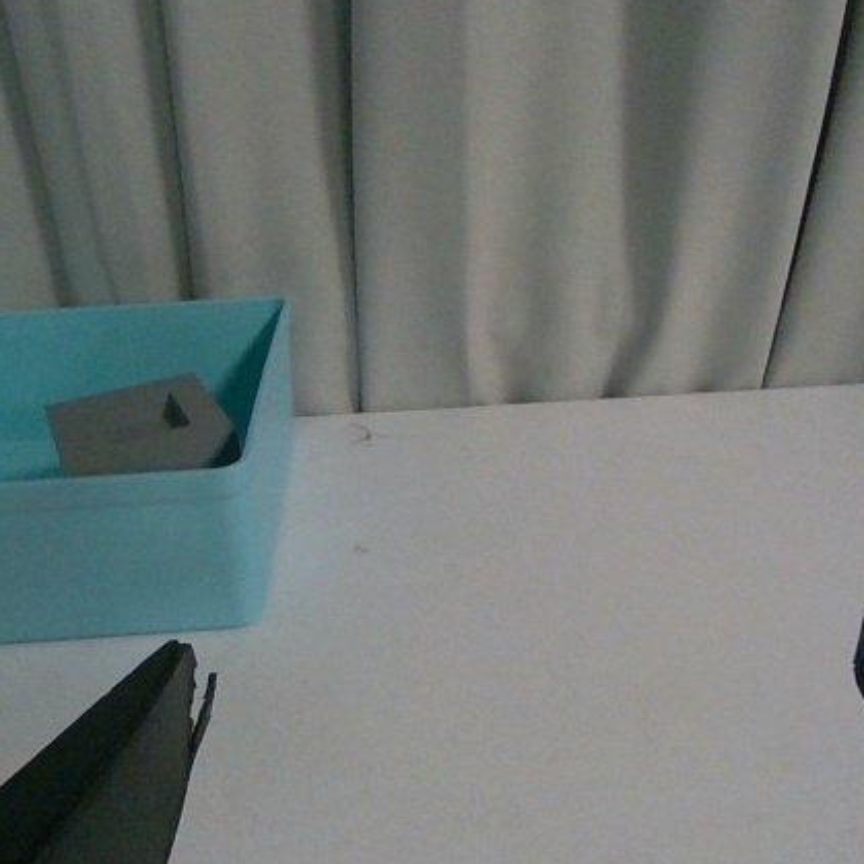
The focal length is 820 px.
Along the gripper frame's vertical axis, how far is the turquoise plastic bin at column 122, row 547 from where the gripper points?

16.2 cm down

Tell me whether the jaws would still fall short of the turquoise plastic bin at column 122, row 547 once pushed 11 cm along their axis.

yep

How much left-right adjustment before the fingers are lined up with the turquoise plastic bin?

15.5 cm to the left

